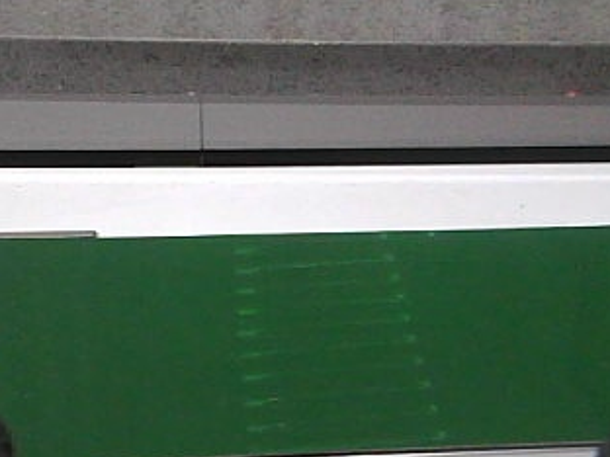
How far into the scene is the spot at x=411, y=30, counting from the camera?
Answer:
approximately 25.4 inches
How far into the scene is the spot at x=350, y=299, counting from the camera?
Answer:
approximately 18.0 inches
How far into the scene is the spot at x=413, y=415, counting from the camera?
Answer:
approximately 15.7 inches
How far into the scene is the spot at x=601, y=432, counting from the camera?
Answer:
approximately 15.6 inches
How far into the scene is the spot at x=124, y=88, counting from the camera?
Answer:
approximately 24.9 inches
